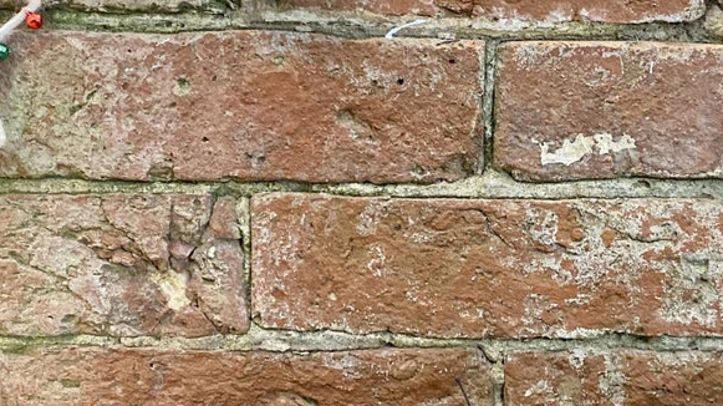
> Where along the depth axis is the weathered brick at [244, 107], counting from the camera?
[A] 374 millimetres [B] 671 millimetres
[B] 671 millimetres
> Range to the point at [629, 263]?
[A] 686 millimetres [B] 1261 millimetres
[A] 686 millimetres
> Find the distance between the point at [107, 76] and the camera.
[A] 1477 millimetres [B] 993 millimetres [C] 667 millimetres
[C] 667 millimetres
> From the camera, how far is the point at [352, 387]?
[A] 1326 millimetres [B] 688 millimetres [C] 2555 millimetres
[B] 688 millimetres
> Distance, the point at [352, 387] to the weathered brick at [244, 107]?
[A] 140 millimetres [B] 535 millimetres [C] 219 millimetres [D] 342 millimetres
[A] 140 millimetres
> So how far is the point at [107, 76] from the point at [341, 19]?
[A] 77 millimetres [B] 157 millimetres [C] 110 millimetres
[C] 110 millimetres
> What distance separates the point at [341, 19] from the camera?
[A] 1448 millimetres [B] 670 millimetres
[B] 670 millimetres
